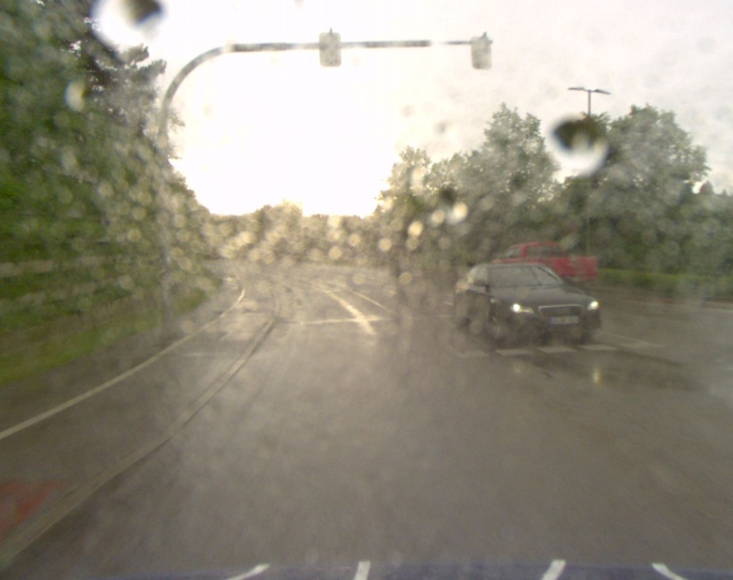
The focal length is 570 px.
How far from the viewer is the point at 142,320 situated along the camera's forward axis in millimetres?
15395

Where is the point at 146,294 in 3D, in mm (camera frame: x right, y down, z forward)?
(-6590, 111, 17244)

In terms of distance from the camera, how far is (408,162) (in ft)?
149

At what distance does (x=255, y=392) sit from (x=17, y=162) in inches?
331

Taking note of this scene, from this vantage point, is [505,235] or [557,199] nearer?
[557,199]

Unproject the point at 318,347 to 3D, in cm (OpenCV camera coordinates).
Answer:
(-94, 112, 1133)

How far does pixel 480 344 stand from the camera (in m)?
10.9

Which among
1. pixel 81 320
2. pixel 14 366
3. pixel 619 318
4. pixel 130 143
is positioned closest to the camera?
pixel 14 366

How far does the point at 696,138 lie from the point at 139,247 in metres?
22.0

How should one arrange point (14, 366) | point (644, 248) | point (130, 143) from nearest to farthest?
1. point (14, 366)
2. point (644, 248)
3. point (130, 143)

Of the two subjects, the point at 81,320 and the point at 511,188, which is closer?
the point at 81,320

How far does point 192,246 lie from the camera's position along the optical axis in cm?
2877

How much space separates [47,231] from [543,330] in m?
9.86

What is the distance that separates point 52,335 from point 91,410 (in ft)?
17.4

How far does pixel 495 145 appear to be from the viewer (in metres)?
31.4

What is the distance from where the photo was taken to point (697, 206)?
967 inches

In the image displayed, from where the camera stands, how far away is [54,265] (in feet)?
38.6

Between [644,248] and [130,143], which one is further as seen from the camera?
[130,143]

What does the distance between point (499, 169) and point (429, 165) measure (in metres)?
12.7

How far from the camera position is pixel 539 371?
31.6 ft

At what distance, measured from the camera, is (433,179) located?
4381 centimetres

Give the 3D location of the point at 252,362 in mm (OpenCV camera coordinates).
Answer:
(-1900, 1215, 9655)

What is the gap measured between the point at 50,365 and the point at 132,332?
11.9ft
